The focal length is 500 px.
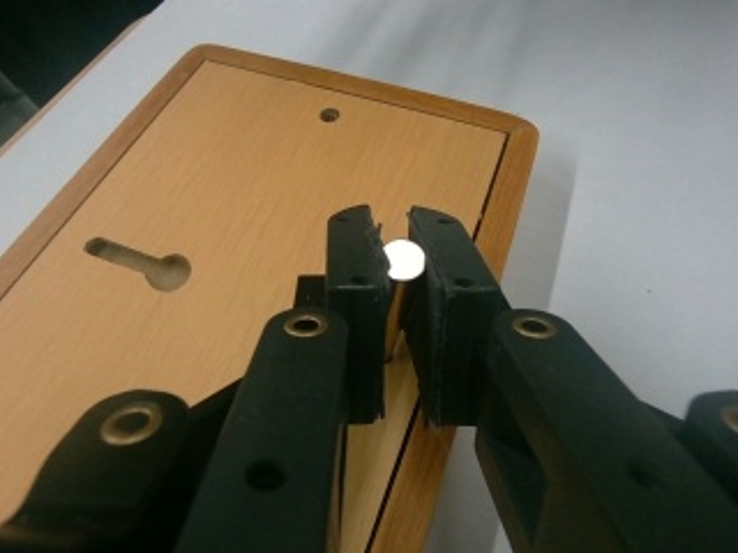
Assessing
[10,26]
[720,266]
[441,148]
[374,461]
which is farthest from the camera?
[10,26]

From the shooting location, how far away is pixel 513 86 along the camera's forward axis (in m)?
0.20

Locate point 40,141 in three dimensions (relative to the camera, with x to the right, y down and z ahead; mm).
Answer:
(-239, -98, 355)

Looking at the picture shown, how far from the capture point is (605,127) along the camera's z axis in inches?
6.62

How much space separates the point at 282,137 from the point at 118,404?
107mm

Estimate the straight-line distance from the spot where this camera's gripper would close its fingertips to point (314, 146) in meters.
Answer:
0.06

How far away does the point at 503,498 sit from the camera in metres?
0.07

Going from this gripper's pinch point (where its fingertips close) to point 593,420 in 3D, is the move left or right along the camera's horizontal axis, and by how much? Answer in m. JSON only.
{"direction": "right", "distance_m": 0.023}

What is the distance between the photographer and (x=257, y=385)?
0.06m

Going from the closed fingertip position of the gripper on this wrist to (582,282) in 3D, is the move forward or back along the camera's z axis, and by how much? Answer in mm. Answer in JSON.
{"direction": "forward", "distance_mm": 28}

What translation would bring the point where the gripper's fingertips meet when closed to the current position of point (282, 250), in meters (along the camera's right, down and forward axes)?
(-0.024, -0.002, 0.015)

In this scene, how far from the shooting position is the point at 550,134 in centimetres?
17.6

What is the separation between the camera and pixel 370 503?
0.09 meters

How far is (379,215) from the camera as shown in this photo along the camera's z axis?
13.4 cm

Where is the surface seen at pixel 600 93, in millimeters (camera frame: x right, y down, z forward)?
(83, -65, 179)

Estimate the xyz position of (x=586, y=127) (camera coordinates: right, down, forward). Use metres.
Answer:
(0.074, -0.051, 0.171)

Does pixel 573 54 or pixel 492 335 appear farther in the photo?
pixel 573 54

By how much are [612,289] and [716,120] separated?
2.73 inches

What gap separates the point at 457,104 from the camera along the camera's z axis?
15.8cm

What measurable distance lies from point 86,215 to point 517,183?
116 mm

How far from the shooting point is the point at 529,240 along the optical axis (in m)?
0.15

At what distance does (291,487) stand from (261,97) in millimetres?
140

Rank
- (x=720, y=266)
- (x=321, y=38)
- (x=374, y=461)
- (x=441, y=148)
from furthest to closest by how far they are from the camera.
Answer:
(x=321, y=38), (x=441, y=148), (x=720, y=266), (x=374, y=461)

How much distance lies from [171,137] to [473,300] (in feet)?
0.37

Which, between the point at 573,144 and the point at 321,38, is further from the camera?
the point at 321,38

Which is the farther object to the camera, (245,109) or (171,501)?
(245,109)

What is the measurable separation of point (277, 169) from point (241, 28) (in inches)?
10.19
